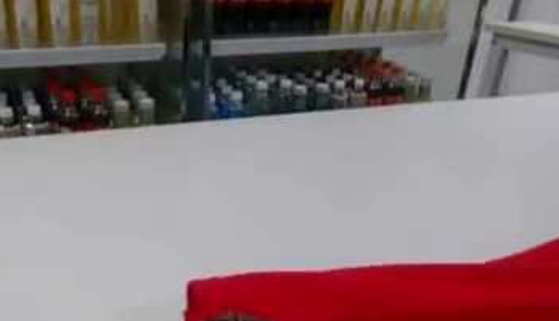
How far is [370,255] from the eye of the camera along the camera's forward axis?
1.213 ft

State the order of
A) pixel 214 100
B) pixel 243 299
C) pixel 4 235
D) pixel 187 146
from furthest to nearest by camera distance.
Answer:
pixel 214 100 > pixel 187 146 > pixel 4 235 > pixel 243 299

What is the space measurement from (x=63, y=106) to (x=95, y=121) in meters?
0.09

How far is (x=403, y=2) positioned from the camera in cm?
173.1

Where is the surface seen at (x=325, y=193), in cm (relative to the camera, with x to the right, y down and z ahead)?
(3.6, 2.8, 45.4)

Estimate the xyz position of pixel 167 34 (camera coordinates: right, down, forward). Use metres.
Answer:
(-0.282, -0.314, 1.324)

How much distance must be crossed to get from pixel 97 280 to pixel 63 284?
0.066ft

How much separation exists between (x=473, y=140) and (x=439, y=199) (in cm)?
18.5

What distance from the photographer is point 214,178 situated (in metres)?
0.46

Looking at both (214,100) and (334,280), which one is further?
(214,100)

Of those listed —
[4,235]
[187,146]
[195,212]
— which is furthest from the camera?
[187,146]

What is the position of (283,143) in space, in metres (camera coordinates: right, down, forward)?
(0.002, -0.017, 0.554)

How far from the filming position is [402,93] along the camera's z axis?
1.84m

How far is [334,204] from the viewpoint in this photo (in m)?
0.44

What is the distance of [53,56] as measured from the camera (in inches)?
47.13

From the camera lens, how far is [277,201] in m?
0.43

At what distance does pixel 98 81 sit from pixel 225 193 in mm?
1157

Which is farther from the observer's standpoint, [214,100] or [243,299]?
[214,100]

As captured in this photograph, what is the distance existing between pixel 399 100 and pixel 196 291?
5.373ft

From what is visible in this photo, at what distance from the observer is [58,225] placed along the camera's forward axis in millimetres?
356

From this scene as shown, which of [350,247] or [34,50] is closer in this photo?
[350,247]

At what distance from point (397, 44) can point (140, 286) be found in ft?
5.11

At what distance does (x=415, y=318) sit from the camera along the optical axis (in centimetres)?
28.5
